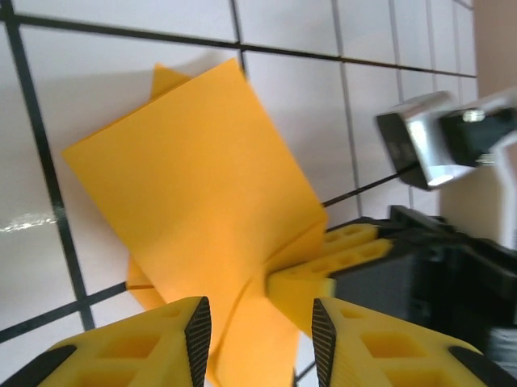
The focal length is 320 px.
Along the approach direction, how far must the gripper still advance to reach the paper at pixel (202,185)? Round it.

About 6 cm.

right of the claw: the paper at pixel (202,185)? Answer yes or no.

No.

